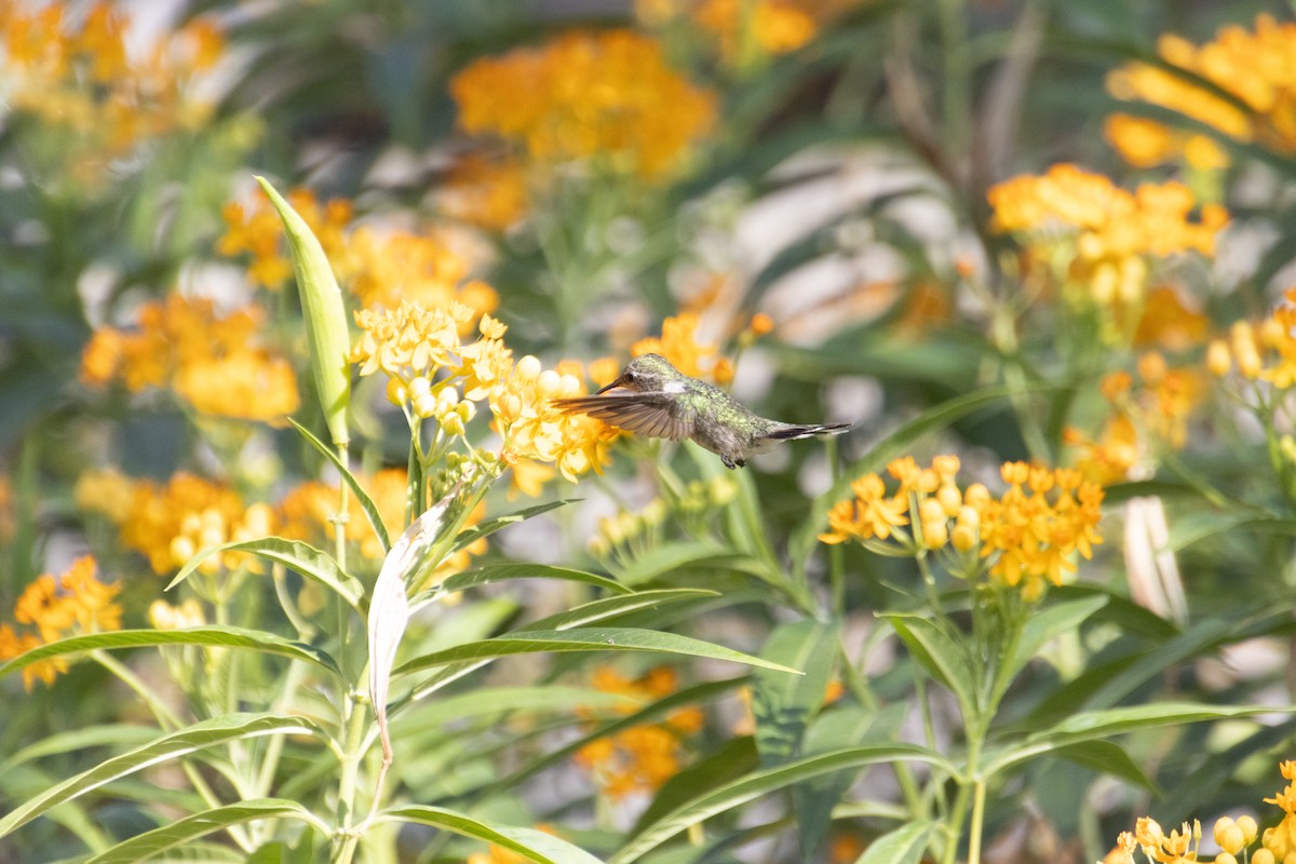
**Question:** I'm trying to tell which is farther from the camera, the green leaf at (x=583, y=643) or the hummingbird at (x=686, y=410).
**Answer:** the hummingbird

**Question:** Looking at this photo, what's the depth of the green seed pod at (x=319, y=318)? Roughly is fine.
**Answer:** roughly 64 centimetres

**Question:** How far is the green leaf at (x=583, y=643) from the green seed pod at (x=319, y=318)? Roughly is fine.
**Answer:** roughly 13 centimetres

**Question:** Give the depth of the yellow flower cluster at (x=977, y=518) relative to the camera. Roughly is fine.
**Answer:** roughly 68 centimetres

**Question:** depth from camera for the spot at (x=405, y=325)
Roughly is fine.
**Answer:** roughly 65 centimetres

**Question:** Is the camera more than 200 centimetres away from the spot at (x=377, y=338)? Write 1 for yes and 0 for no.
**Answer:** 0

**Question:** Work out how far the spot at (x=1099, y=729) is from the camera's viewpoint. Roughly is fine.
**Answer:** roughly 68 centimetres

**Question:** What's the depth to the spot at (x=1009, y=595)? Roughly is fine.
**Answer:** roughly 70 centimetres

